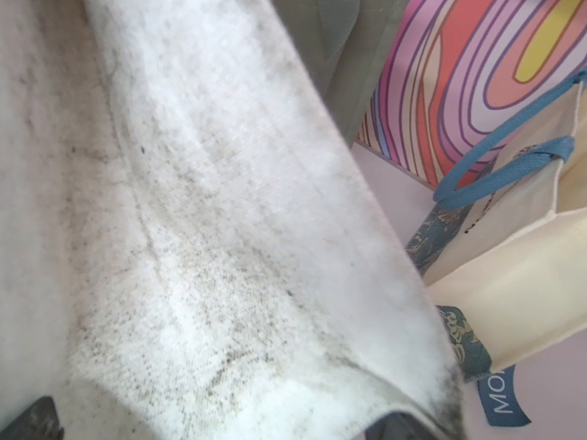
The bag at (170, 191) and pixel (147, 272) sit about 0.035 metres from each other.
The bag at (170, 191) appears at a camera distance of 0.118 metres.
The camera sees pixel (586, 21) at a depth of 0.493 metres.
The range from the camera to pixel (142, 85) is 0.096 metres.
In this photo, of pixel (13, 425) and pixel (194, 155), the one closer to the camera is pixel (13, 425).
